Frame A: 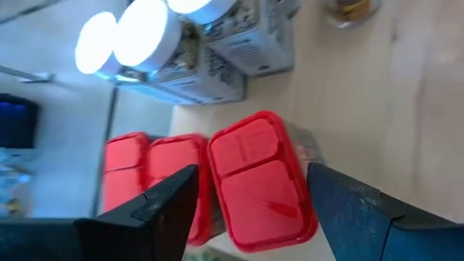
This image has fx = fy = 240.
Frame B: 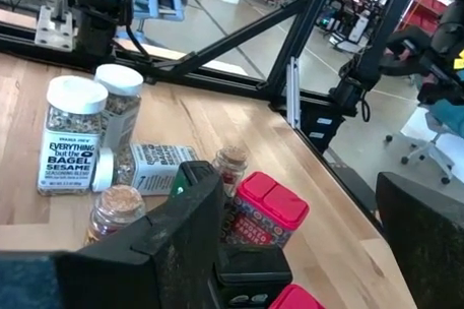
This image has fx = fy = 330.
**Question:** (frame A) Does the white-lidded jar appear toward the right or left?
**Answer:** Left

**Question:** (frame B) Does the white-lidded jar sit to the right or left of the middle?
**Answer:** Left

